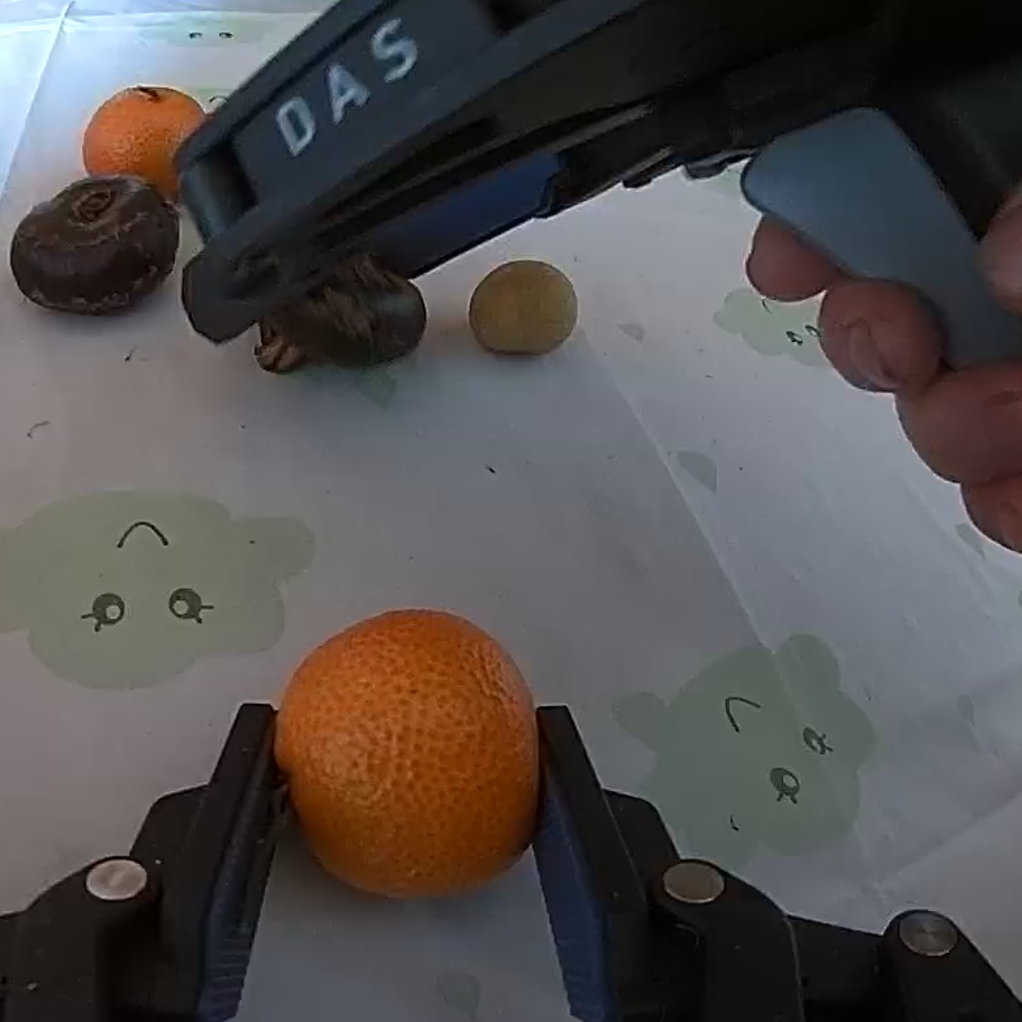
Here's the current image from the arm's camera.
> From where the camera sits, is the orange located at column 409, row 715 farther or closer than the dark brown round fruit located at column 97, row 244?
closer
> Would the dark brown round fruit located at column 97, row 244 need to be nudged right or left to be horizontally centred in the image?
right
> Moving the dark brown round fruit located at column 97, row 244 toward the orange located at column 409, row 715: is that a move to the left or to the right in this view?
right
> To get to the dark brown round fruit located at column 97, row 244, what vertical direction in the photo does the orange located at column 409, row 715 need to move in?
up
> Is the orange located at column 409, row 715 over 3.2 inches wide? Answer yes or no.
no
